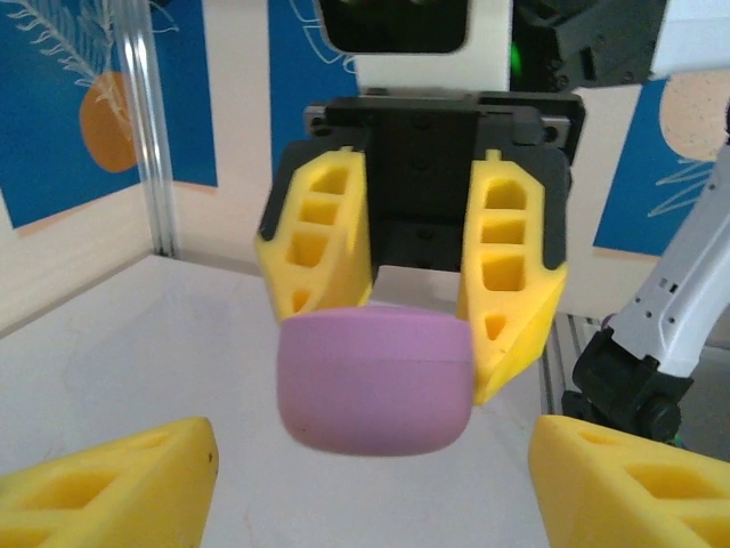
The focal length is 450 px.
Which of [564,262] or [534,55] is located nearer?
[564,262]

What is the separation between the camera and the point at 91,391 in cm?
52.2

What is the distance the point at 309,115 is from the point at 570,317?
689 mm

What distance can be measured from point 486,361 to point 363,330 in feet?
0.121

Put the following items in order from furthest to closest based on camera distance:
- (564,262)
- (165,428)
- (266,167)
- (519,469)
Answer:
(266,167)
(519,469)
(564,262)
(165,428)

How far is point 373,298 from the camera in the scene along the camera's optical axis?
833mm

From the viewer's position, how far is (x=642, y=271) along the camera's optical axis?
68.2 centimetres

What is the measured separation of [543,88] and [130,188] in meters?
0.784

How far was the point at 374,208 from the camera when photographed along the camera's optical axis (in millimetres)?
161

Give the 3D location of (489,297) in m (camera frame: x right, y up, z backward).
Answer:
(0.030, -0.006, -0.107)

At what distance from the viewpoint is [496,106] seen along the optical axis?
140 millimetres

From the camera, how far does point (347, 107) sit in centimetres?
14.4

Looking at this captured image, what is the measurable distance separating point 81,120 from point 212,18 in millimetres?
258

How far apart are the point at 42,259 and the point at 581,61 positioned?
742 millimetres

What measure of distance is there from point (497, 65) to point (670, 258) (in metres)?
0.325

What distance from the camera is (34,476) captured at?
66 mm

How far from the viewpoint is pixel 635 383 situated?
38.2cm

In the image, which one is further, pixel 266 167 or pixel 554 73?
pixel 266 167

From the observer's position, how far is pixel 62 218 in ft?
2.236

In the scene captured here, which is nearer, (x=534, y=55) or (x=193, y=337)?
(x=534, y=55)

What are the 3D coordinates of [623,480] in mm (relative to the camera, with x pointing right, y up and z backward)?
(37, -29, -63)

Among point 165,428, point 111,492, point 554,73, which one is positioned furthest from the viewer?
point 554,73

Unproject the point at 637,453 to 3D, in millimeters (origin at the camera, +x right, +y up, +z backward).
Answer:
(43, -29, -71)
